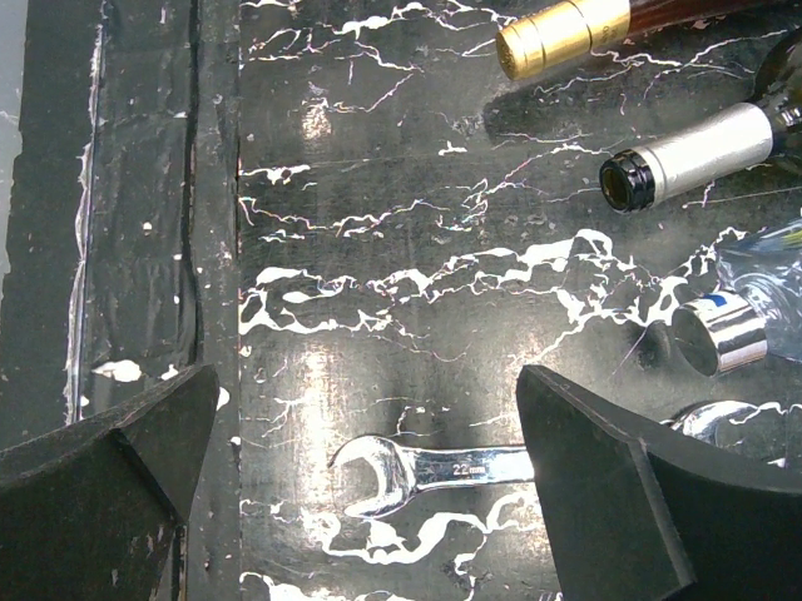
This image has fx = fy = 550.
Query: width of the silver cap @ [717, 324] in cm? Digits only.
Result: 3.6
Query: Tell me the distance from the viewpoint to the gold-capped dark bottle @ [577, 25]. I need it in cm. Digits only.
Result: 27.6
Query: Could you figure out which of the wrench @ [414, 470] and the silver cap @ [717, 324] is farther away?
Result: wrench
